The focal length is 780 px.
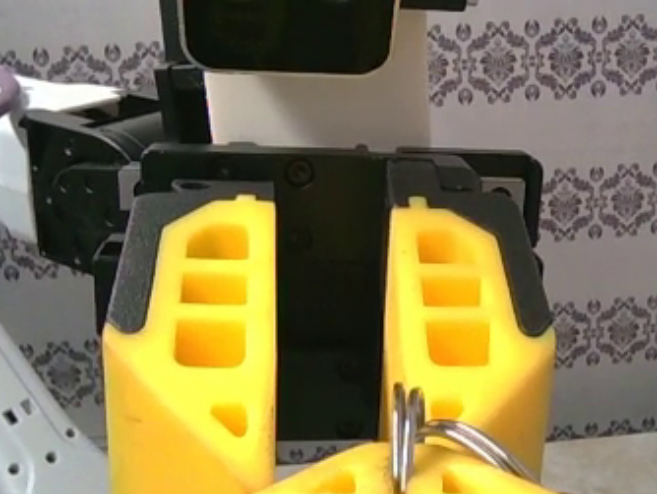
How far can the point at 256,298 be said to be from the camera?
12.5cm

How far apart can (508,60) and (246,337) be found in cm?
59.0

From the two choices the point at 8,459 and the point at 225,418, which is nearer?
the point at 225,418

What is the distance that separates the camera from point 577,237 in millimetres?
711

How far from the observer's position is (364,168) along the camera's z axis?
0.164 m

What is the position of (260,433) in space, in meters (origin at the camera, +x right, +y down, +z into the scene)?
(-0.009, 0.025, 0.106)

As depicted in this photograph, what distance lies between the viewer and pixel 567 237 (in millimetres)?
711

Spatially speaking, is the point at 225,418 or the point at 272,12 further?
the point at 272,12

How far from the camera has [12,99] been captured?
32.3 cm

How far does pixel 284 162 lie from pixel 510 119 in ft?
1.791

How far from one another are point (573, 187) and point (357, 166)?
57.5 centimetres

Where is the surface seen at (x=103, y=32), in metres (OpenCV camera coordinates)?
(-0.187, -0.179, 0.653)

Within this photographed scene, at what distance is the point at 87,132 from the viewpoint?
0.279 metres

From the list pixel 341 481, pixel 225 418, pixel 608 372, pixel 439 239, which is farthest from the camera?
pixel 608 372

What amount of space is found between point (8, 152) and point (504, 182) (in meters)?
0.209

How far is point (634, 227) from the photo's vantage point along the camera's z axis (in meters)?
0.707

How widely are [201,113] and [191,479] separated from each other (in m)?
0.168

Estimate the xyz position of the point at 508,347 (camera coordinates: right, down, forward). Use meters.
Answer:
(0.028, 0.015, 0.119)

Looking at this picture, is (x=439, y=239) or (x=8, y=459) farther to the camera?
(x=8, y=459)

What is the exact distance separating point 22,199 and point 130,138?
0.053 metres

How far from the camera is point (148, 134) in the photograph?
29.2 cm

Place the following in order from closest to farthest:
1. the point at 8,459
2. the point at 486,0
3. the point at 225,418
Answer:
the point at 225,418
the point at 8,459
the point at 486,0

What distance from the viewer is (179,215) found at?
143 mm
